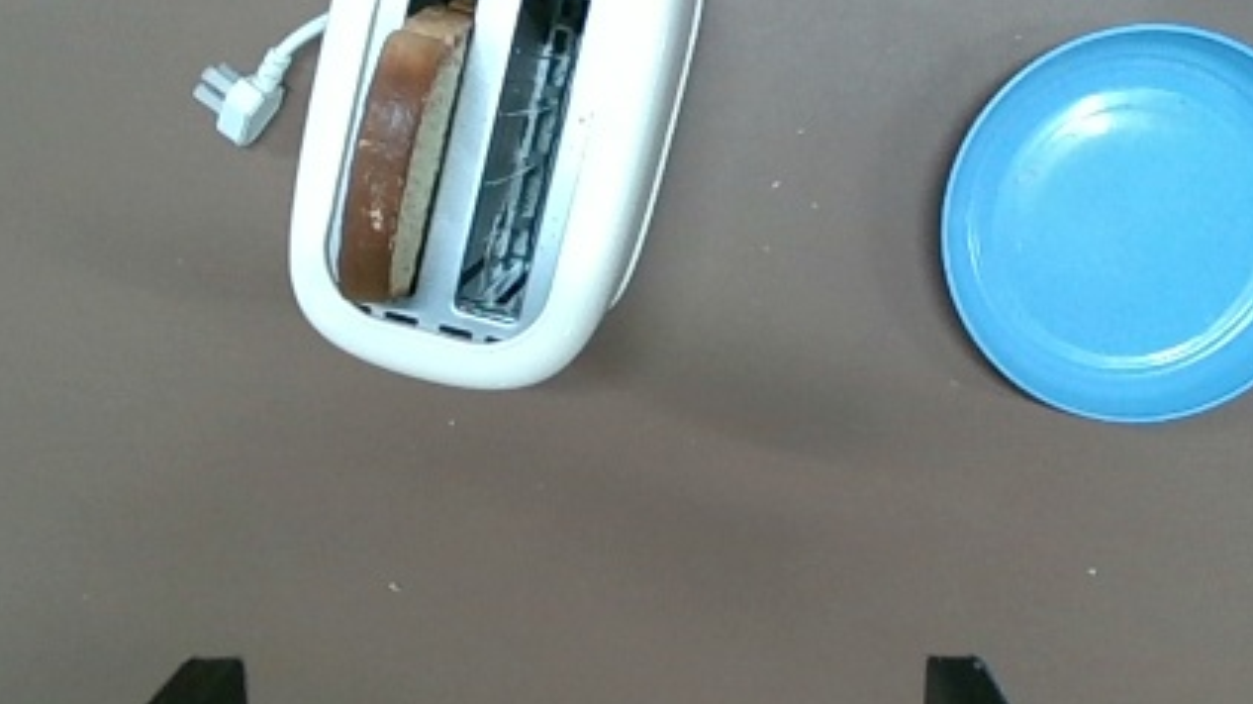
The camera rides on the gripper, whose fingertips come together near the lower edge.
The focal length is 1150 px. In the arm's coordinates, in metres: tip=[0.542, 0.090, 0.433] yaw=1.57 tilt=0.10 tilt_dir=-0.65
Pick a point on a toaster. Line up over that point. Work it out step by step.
Toaster: pixel (503, 93)
Going straight down, the gripper lands at: (695, 225)
Gap right in the image: about -0.066 m
Gap up in the image: about 0.075 m
Image right, in the arm's axes = (cos(yaw), sin(yaw)) = (cos(1.57), sin(1.57)) = (0.001, 1.000)
Image up, in the arm's axes = (-sin(yaw), cos(yaw)) = (-1.000, 0.001)
Move = gap right * image right + gap up * image up = -0.066 * (0.001, 1.000) + 0.075 * (-1.000, 0.001) = (-0.075, -0.066) m
New position = tip + move = (0.542, 0.090) + (-0.075, -0.066) = (0.467, 0.024) m
Length of the move = sqrt((-0.075)^2 + (-0.066)^2) = 0.100 m
Lined up before the move (within 0.02 m)? 0.100 >= 0.02, so no
